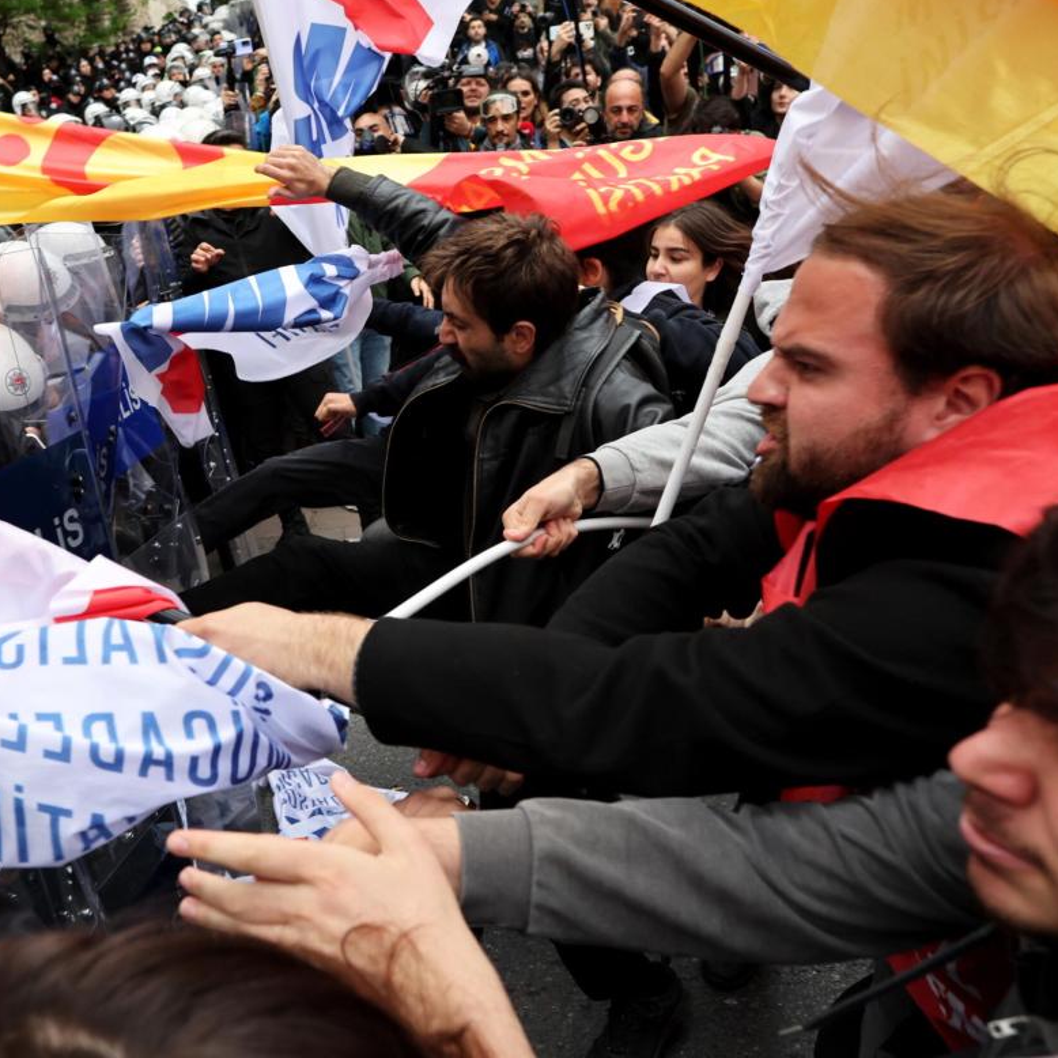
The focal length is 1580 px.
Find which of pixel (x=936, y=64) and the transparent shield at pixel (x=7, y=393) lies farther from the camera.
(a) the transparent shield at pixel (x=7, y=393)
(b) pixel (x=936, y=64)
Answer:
a
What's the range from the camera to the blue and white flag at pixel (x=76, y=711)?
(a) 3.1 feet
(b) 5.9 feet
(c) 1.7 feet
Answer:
b
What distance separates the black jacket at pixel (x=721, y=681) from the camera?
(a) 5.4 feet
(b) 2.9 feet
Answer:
a
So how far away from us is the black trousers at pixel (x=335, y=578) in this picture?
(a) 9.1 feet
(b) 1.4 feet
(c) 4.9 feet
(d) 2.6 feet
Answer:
a
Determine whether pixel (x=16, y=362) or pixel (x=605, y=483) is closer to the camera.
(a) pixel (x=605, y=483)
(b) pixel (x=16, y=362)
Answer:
a
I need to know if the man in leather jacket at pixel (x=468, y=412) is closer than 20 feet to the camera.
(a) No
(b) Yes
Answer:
b
